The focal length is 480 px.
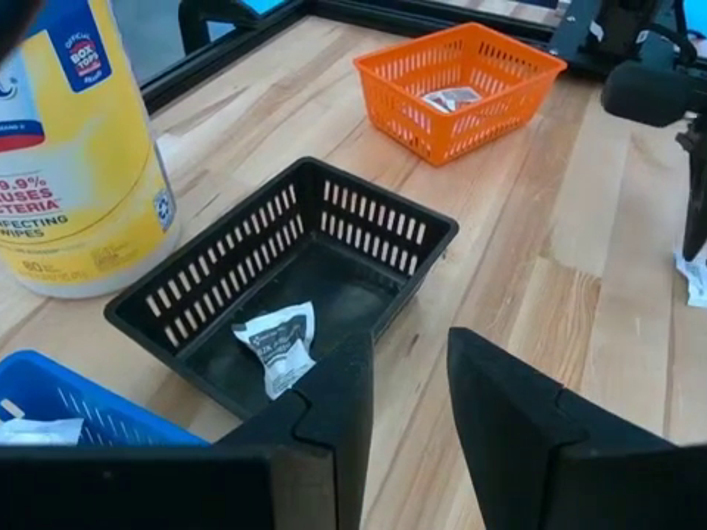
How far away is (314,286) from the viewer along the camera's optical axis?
0.31 m

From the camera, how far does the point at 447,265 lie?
0.33 m

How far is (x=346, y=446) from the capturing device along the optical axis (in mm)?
65

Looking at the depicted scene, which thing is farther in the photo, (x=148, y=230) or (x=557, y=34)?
(x=557, y=34)

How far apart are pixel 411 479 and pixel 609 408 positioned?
0.12 meters

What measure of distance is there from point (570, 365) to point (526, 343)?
0.090 feet

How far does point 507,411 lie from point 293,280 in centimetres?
25.0

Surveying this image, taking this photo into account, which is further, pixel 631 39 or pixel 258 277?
pixel 631 39

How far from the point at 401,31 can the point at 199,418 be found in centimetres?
51.8

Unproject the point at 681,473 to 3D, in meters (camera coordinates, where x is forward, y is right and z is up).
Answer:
(0.037, 0.027, -0.017)

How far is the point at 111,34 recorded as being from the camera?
0.23 meters

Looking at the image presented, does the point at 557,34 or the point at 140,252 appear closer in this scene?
the point at 140,252

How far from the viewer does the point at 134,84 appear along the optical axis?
10.31 inches

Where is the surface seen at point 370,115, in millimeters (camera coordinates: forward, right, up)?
(437, 16, 137)

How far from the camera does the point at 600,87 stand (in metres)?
0.51

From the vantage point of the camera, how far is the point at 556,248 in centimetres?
33.8

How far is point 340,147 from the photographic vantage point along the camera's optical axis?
42.0 centimetres
